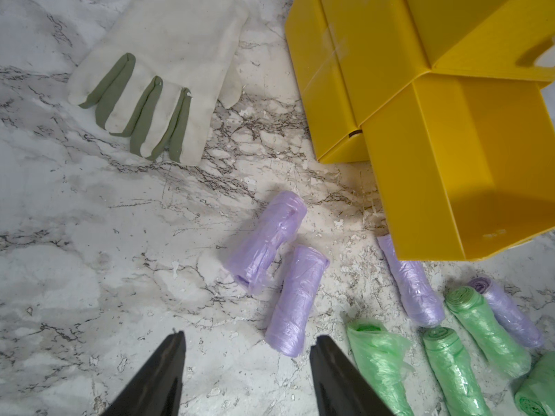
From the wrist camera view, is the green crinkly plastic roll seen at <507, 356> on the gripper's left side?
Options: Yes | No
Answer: No
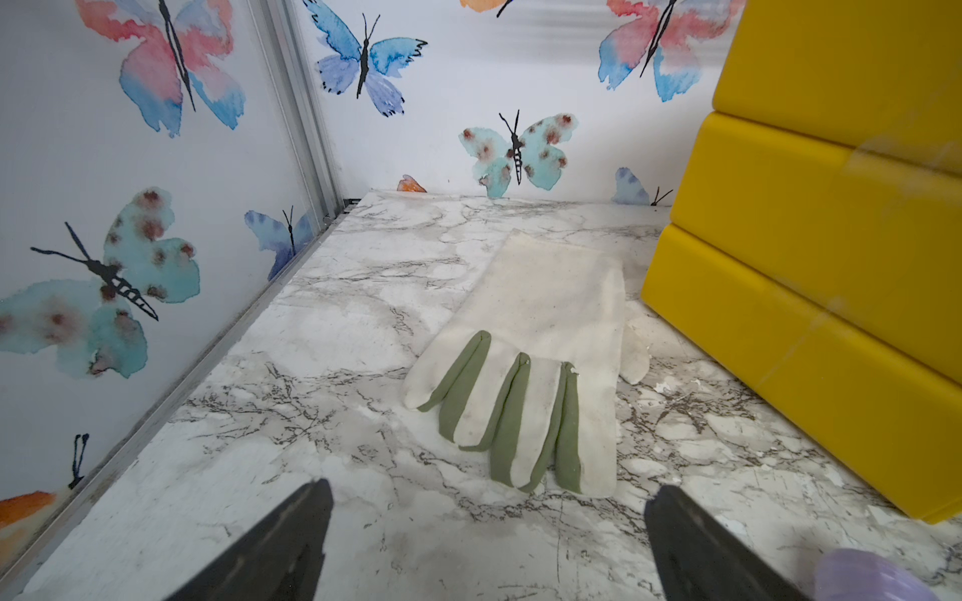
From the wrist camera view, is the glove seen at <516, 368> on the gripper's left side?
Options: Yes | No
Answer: No
